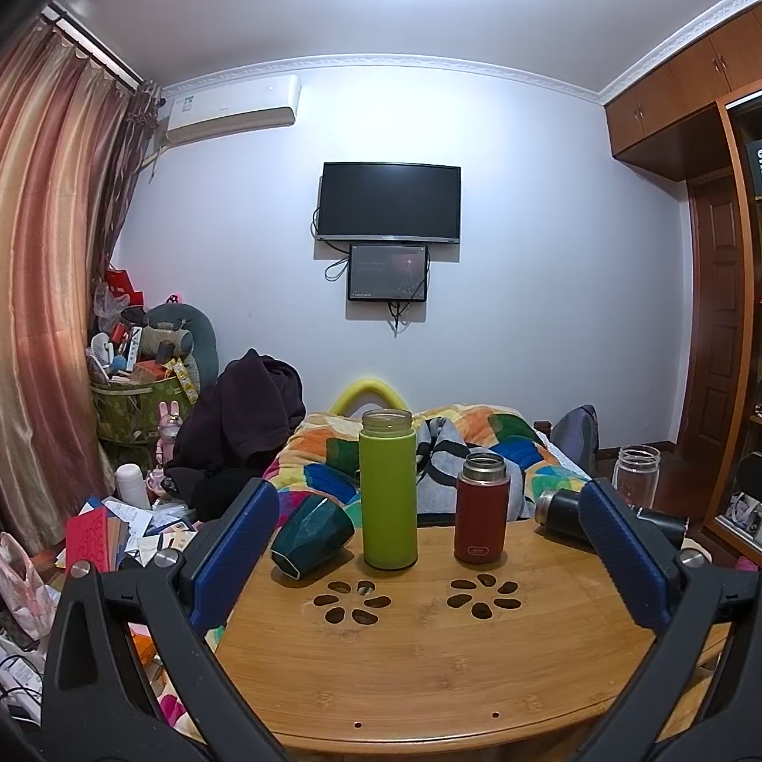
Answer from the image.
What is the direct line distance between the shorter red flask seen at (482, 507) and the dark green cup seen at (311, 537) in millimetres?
The distance is about 189mm.
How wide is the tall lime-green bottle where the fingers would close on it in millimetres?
Something like 61mm.
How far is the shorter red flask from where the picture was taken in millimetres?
Estimated at 377mm.
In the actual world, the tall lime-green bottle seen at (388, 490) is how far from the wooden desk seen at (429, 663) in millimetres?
Around 184mm.
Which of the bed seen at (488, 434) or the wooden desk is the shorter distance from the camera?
Should be the wooden desk.
